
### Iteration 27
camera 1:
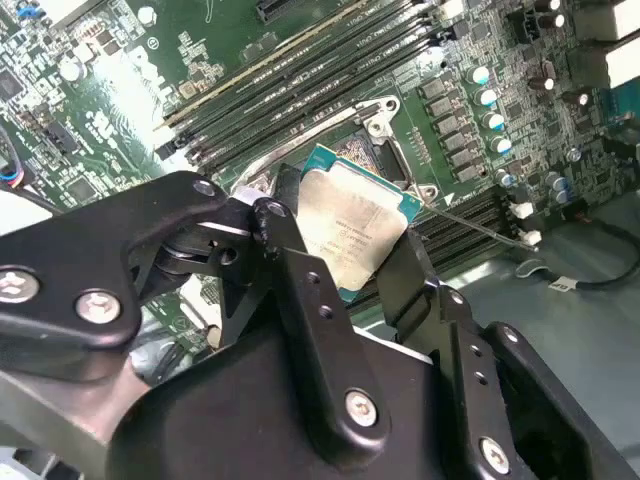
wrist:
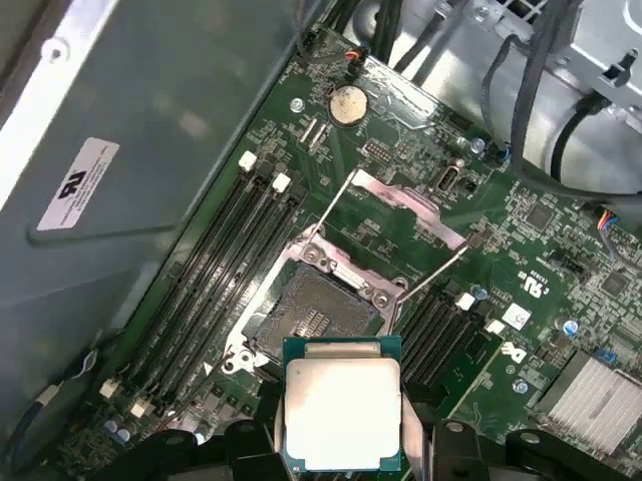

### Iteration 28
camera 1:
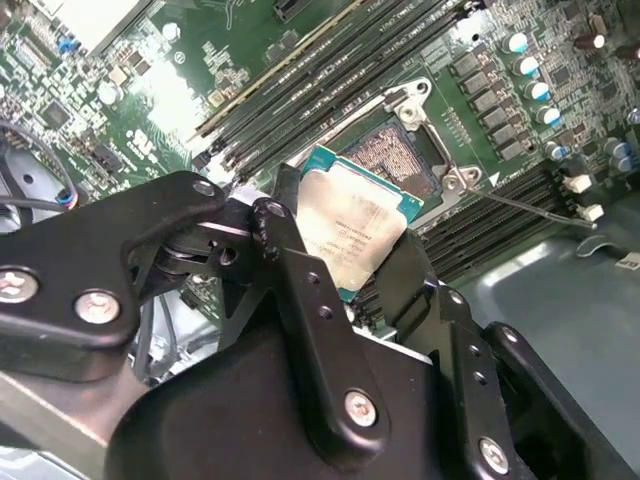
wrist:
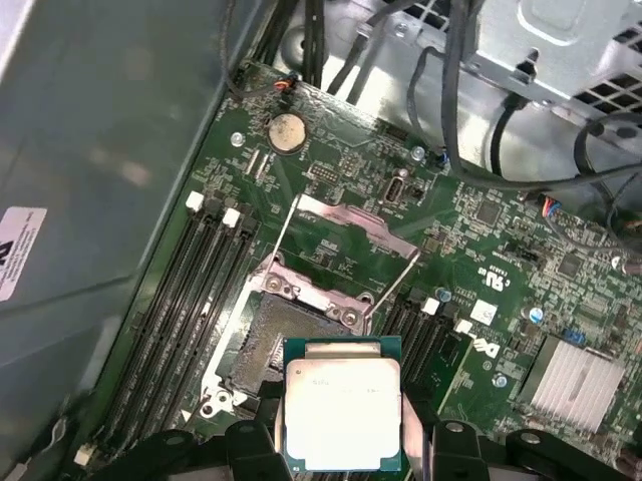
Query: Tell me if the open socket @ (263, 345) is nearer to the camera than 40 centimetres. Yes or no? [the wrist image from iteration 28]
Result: yes
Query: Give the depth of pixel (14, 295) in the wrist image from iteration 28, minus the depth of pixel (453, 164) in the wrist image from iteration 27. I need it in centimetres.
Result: -8.9 centimetres
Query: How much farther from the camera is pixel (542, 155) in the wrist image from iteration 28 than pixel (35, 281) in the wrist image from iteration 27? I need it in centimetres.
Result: 11.9 centimetres
